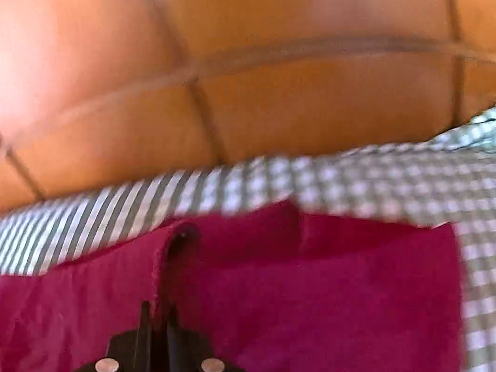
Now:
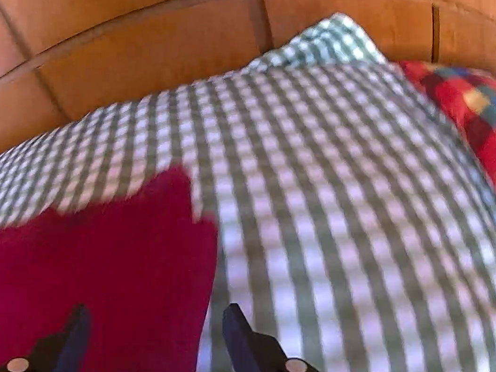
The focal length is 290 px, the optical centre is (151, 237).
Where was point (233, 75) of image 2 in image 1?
[432, 151]
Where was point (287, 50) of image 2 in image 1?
[473, 129]
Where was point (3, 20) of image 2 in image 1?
[146, 2]
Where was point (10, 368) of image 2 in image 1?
on the gripper
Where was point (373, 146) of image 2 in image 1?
out of view
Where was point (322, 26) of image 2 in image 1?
out of view
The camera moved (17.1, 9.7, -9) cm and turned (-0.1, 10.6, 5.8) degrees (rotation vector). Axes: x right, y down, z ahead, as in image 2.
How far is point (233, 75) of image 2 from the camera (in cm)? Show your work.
Match in image 1: (432, 151)
Lens distortion: too large to triangulate
Estimated depth ~ 36.4 cm
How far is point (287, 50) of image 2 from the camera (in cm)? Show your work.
Match in image 1: (473, 129)
Lens distortion: too large to triangulate
Estimated depth ~ 34.4 cm
